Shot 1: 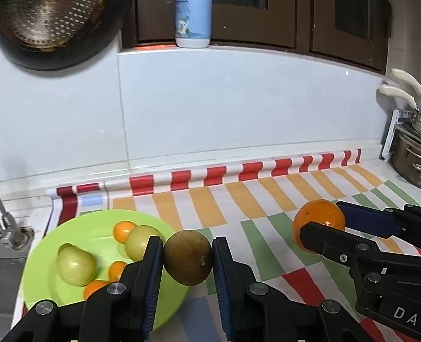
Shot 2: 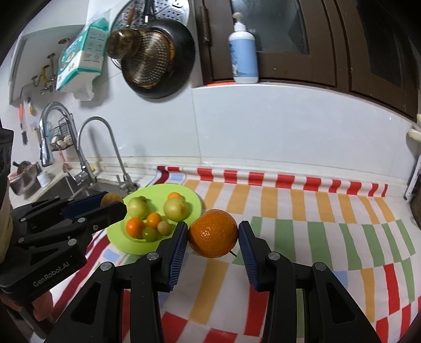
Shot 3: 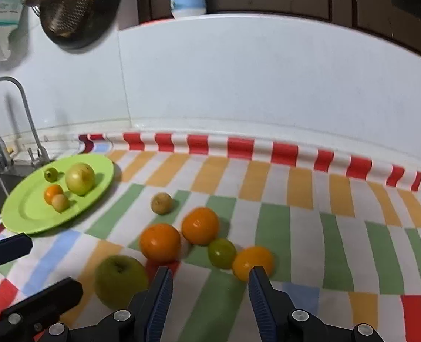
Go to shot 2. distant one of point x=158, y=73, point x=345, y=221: point x=158, y=73
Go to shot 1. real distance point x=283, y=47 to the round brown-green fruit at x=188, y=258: 507 millimeters
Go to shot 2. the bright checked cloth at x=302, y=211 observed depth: 308 millimeters
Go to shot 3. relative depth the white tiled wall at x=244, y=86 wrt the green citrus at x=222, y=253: 154 millimeters
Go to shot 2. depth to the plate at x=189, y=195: 371 millimeters
